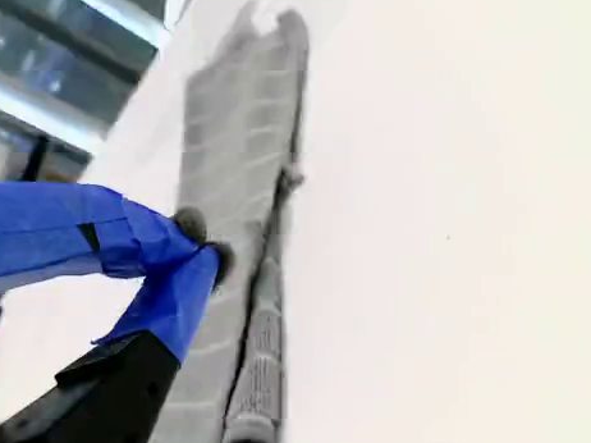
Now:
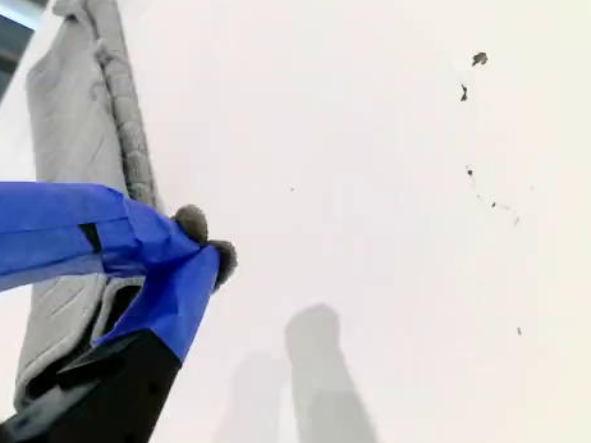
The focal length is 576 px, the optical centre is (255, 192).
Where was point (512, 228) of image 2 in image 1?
out of view
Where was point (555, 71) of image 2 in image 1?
out of view
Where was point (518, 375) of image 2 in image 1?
out of view
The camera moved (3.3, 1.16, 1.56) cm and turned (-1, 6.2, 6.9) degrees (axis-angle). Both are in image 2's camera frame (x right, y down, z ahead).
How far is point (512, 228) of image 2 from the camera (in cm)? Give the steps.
Match in image 1: out of view, so can't triangulate
Depth by eye ~ 11.9 cm
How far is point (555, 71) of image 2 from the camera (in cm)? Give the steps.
Match in image 1: out of view, so can't triangulate
Depth by eye ~ 12.1 cm
